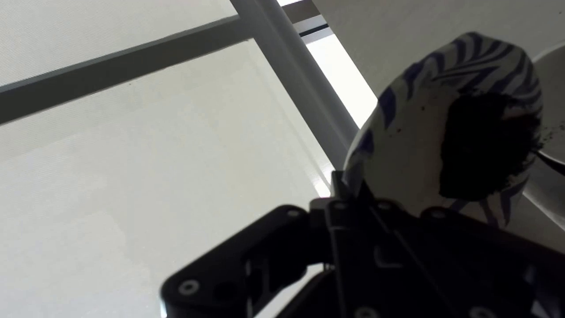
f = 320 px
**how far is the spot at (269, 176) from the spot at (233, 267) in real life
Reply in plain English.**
They're about 18.1 inches apart.

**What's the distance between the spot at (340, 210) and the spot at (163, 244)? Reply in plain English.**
About 16.3 inches, straight-line.

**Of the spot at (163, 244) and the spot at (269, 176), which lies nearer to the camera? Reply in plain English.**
The closer one is the spot at (163, 244).

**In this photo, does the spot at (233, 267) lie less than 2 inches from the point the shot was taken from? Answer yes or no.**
No.

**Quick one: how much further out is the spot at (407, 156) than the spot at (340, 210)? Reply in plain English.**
Around 2.1 inches deeper.

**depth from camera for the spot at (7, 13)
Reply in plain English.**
The camera is 18.7 inches from the spot at (7, 13).

